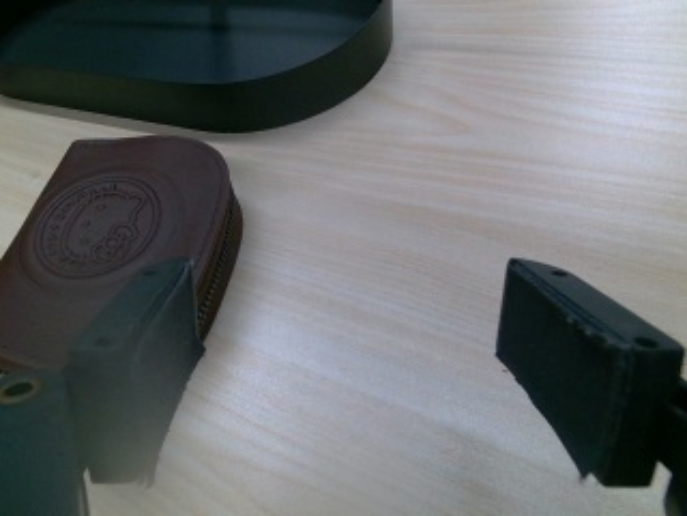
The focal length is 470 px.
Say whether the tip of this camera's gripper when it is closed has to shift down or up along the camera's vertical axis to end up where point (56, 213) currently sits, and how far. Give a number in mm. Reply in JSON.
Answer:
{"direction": "up", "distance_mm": 24}

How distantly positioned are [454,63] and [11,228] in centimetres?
23.8

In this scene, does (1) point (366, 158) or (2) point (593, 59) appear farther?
(2) point (593, 59)

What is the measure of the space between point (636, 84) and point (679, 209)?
0.242ft

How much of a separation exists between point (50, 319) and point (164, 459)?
0.06 meters

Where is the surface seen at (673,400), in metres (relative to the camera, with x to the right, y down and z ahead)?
(0.049, 0.021, 0.073)

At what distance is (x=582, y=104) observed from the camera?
8.66 inches

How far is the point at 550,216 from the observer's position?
187mm

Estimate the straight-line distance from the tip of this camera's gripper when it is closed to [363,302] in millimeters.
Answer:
62

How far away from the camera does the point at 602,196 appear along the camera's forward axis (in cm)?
19.0

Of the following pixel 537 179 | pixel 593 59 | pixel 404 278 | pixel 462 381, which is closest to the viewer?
pixel 462 381

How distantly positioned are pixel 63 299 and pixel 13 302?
0.064 ft

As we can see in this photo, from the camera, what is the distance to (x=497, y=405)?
148 mm

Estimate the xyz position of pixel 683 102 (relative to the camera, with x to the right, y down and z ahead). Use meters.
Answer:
(0.147, -0.068, 0.214)

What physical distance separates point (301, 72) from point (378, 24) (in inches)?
2.02

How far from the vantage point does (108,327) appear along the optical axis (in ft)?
0.23

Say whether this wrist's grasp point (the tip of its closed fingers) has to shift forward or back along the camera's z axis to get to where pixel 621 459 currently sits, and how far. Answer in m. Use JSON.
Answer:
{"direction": "back", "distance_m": 0.038}

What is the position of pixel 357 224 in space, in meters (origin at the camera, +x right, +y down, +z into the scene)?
(0.005, -0.014, 0.194)

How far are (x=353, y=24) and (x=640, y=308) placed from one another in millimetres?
212

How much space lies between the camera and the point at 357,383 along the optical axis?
0.16 m

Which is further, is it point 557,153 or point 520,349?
point 557,153

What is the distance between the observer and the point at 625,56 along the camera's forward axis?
0.23 meters

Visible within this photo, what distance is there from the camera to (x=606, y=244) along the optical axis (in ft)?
0.58

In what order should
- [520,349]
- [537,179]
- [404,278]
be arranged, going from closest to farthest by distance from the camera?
[520,349]
[404,278]
[537,179]

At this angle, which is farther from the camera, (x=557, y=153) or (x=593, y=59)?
(x=593, y=59)

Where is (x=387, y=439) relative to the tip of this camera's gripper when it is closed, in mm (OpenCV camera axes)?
(14, 50, 33)

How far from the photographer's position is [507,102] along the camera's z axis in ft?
0.74
